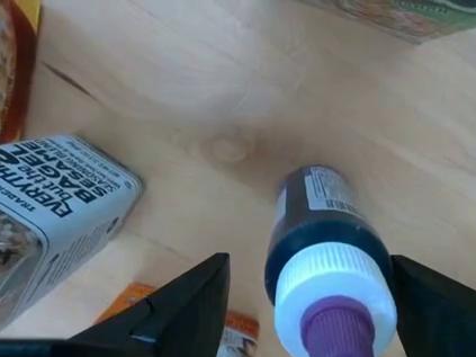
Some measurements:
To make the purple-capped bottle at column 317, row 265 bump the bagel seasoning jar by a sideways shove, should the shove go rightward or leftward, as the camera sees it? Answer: leftward
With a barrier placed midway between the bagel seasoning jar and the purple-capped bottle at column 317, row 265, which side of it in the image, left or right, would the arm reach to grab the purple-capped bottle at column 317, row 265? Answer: right
